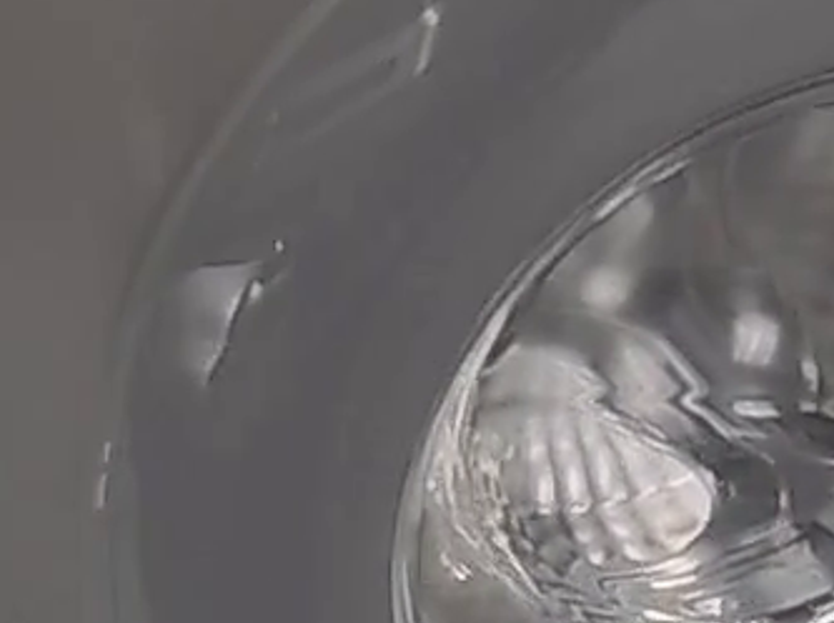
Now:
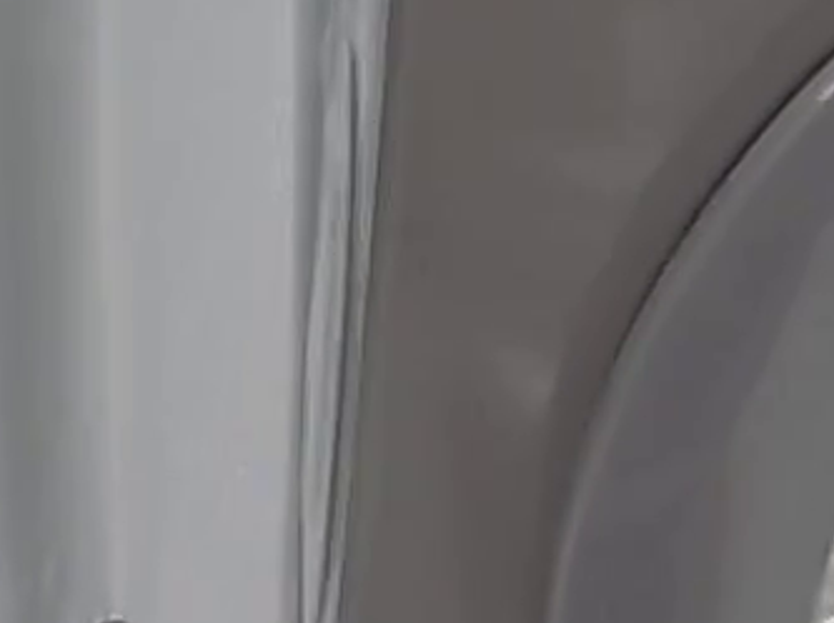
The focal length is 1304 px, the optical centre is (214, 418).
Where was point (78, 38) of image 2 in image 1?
out of view
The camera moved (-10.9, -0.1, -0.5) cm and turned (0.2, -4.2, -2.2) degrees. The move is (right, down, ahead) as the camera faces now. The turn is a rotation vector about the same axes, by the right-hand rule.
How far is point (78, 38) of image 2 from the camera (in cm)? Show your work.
Match in image 1: out of view, so can't triangulate
Depth ≈ 86.6 cm
